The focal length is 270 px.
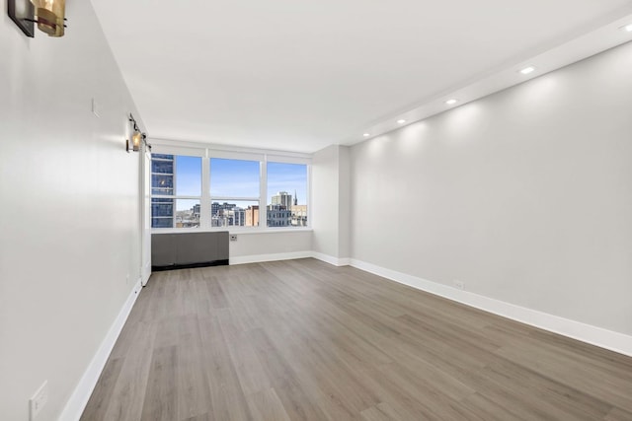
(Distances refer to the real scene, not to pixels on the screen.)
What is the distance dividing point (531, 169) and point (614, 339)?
1.70m

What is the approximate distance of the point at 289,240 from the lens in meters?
6.70

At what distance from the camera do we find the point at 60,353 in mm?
1469

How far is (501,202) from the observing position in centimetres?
326

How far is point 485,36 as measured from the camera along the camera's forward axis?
2334 millimetres

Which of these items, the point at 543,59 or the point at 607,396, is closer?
the point at 607,396

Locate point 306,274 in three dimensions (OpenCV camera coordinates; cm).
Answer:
(-18, 121, 516)

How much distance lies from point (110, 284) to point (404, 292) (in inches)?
143

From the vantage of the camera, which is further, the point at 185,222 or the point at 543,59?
the point at 185,222

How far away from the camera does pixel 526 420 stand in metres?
1.63

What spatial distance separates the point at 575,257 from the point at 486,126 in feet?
5.67

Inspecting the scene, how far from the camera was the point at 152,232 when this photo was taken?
5512mm

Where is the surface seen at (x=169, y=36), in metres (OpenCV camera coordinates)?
(-1.24, -1.47, 2.33)

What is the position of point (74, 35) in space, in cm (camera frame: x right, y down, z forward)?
(-147, -107, 167)

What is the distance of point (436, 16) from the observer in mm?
2086

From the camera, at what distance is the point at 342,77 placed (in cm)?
302

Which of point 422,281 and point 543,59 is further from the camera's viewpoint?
point 422,281

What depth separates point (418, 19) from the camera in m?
2.12

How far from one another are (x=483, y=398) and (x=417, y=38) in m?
2.78

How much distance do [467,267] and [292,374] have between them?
2688 millimetres

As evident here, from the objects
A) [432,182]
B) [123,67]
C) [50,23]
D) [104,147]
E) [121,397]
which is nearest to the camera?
[50,23]

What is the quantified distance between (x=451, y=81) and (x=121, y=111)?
366 cm

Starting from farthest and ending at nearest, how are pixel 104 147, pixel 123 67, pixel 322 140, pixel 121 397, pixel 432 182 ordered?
pixel 322 140 > pixel 432 182 > pixel 123 67 > pixel 104 147 > pixel 121 397
